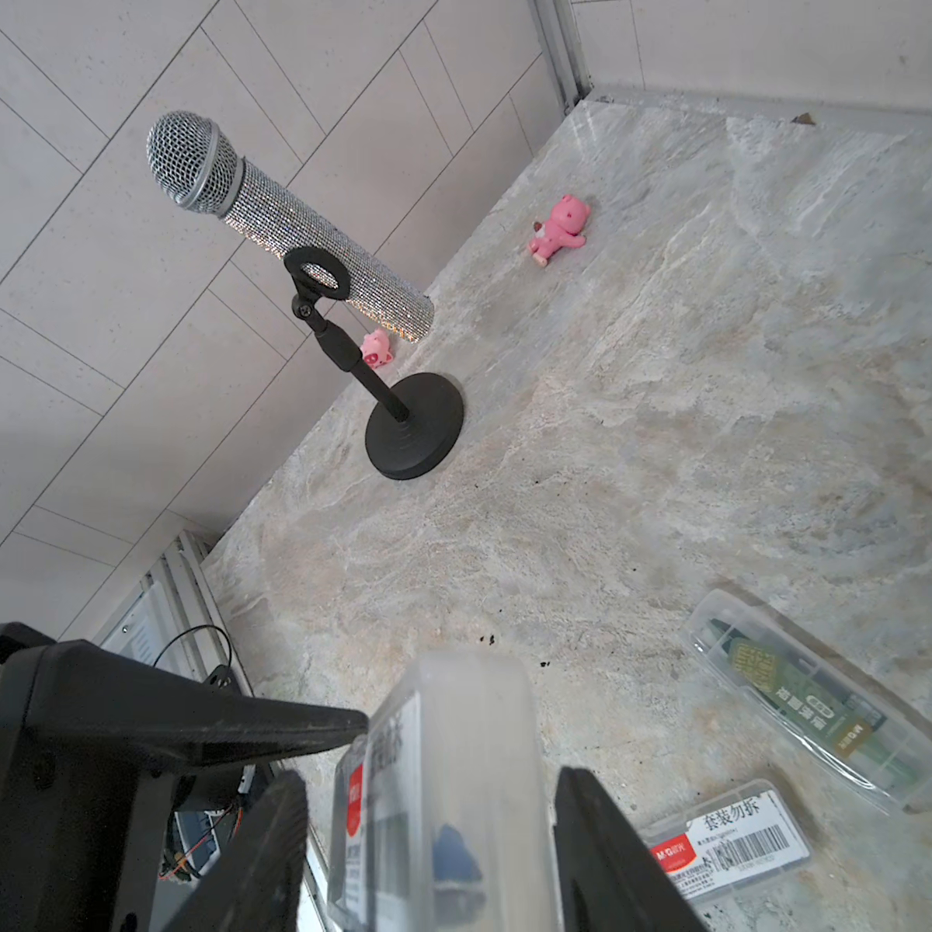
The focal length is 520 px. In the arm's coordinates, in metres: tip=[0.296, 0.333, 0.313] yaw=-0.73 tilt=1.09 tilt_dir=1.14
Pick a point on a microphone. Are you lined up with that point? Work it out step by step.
Microphone: at (210, 179)
Going straight down, the gripper lands at: (677, 821)
Error right in the image ≈ -0.158 m
Error up in the image ≈ 0.315 m
Image right, in the arm's axes = (cos(yaw), sin(yaw)) = (cos(-0.73), sin(-0.73)) = (0.745, -0.667)
Image up, in the arm's axes = (-sin(yaw), cos(yaw)) = (0.667, 0.745)
Move = error right × image right + error up × image up = -0.158 × (0.745, -0.667) + 0.315 × (0.667, 0.745) = (0.092, 0.340) m
New position = tip + move = (0.296, 0.333) + (0.092, 0.340) = (0.388, 0.673) m
Distance to move = √(0.092² + 0.340²) = 0.352 m
Lined up (within 0.02 m)? 0.352 ≥ 0.02, so no
